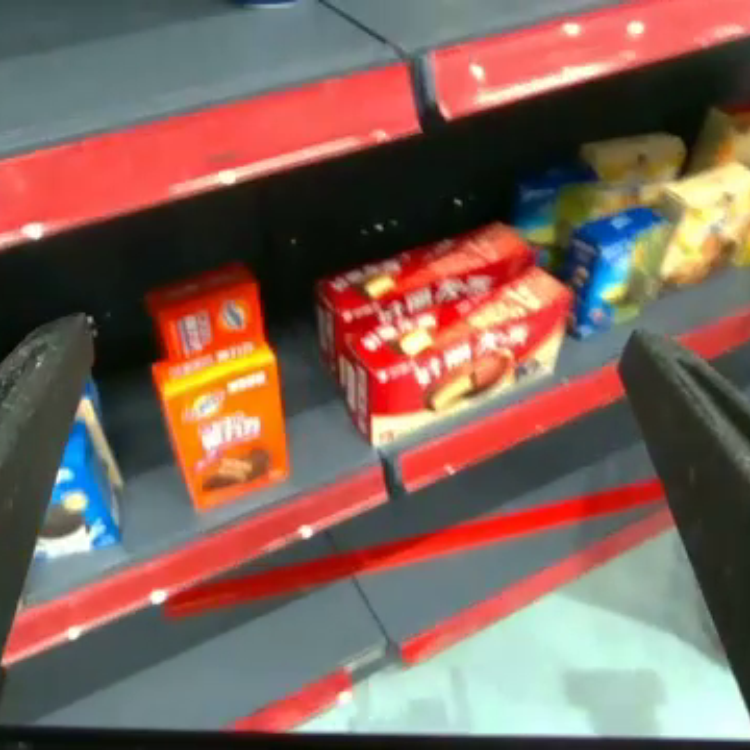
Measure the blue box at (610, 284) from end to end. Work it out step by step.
Physical size ≈ 13.9 cm
Edges: (603, 330), (623, 211)
Apparent size = sqrt((623 - 603)^2 + (330 - 211)^2) = 121 px
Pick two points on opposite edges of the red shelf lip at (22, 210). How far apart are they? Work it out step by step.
Physical size ≈ 4.1 cm
Edges: (9, 160), (30, 238)
Apparent size = sqrt((30 - 9)^2 + (238 - 160)^2) = 81 px
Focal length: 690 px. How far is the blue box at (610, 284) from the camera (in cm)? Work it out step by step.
Distance from the camera = focal length * physical size / apparent size = 690 * 13.9 / 121 = 79.3 cm
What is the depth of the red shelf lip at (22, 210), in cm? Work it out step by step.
Distance from the camera = focal length * physical size / apparent size = 690 * 4.1 / 81 = 34.9 cm
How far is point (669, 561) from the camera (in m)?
1.123
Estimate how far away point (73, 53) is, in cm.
44.9
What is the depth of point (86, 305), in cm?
77.8
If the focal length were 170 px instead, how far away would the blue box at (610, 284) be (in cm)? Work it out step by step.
Distance from the camera = focal length * physical size / apparent size = 170 * 13.9 / 121 = 19.5 cm
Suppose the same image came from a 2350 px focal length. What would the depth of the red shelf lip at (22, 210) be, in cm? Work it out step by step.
Distance from the camera = focal length * physical size / apparent size = 2350 * 4.1 / 81 = 119.0 cm
